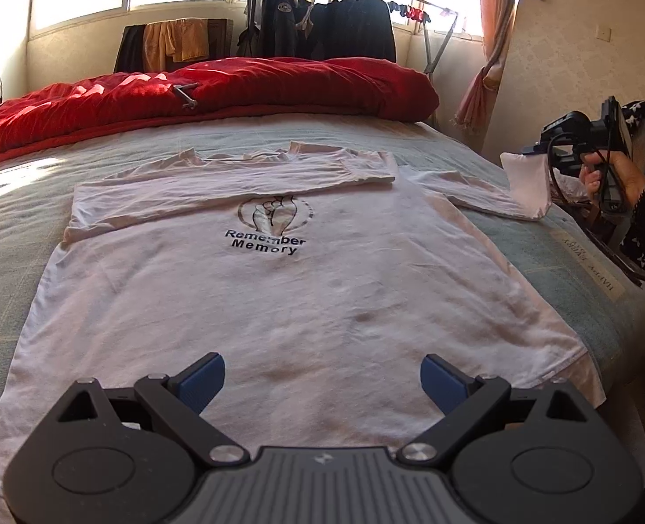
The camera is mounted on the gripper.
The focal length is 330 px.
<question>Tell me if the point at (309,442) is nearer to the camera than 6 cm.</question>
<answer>No</answer>
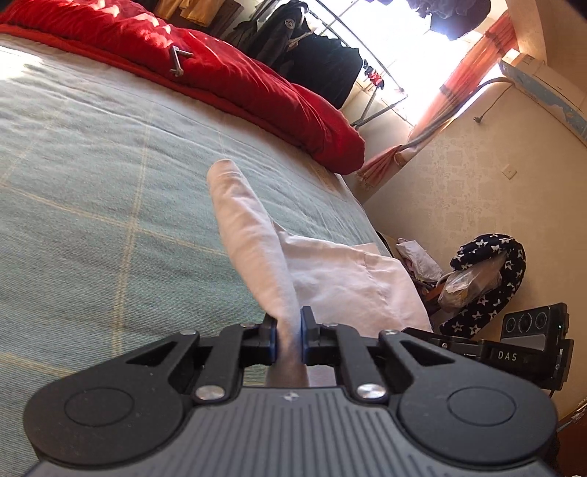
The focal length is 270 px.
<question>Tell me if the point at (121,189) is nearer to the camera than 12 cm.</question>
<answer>No</answer>
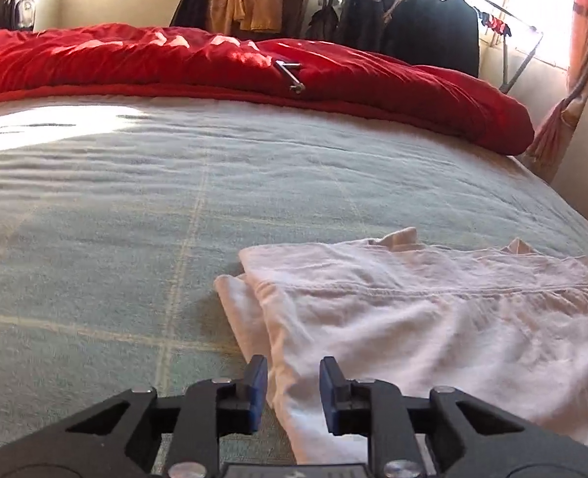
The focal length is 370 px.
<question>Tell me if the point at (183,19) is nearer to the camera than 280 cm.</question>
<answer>Yes</answer>
